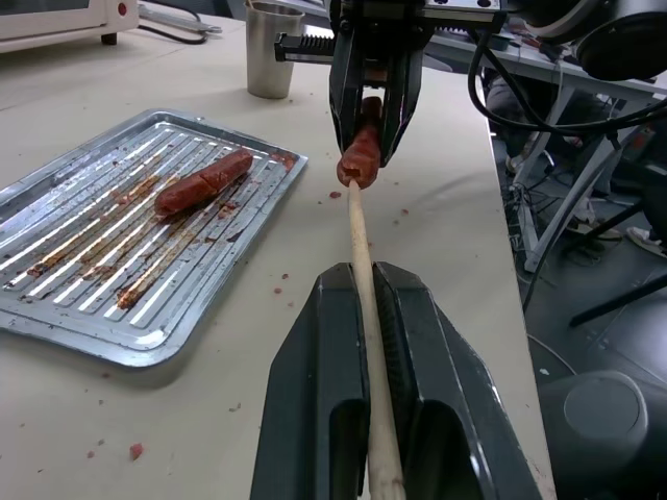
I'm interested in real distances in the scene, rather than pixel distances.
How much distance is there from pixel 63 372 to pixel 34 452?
0.03 m

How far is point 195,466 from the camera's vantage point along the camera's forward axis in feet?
0.47

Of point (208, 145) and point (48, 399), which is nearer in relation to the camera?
point (48, 399)

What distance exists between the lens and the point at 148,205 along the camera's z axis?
0.859 ft

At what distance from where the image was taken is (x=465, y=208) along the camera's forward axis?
12.76 inches

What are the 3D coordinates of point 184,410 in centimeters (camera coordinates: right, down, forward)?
(-5.5, 6.1, 15.9)

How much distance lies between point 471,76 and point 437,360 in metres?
0.32

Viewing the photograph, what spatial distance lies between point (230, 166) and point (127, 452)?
20.0 cm

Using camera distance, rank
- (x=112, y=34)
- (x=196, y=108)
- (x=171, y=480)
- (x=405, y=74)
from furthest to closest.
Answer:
(x=112, y=34)
(x=196, y=108)
(x=405, y=74)
(x=171, y=480)

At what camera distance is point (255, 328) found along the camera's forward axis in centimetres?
19.5

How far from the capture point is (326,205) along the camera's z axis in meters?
0.29

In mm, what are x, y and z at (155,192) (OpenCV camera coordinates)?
(-116, -41, 275)

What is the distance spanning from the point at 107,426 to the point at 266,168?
22.2 centimetres

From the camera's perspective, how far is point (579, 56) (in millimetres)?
283

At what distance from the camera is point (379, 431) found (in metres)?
0.07

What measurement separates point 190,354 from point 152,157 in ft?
0.61

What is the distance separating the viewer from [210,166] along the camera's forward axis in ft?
0.94

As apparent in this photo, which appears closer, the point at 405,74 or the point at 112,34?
the point at 405,74

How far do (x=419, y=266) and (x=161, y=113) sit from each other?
264 millimetres

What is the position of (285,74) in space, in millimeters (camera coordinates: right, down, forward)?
(-49, -202, 464)

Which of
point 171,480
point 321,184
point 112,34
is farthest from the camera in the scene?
point 112,34

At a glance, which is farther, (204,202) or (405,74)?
(204,202)

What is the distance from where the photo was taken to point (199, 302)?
19.6 cm
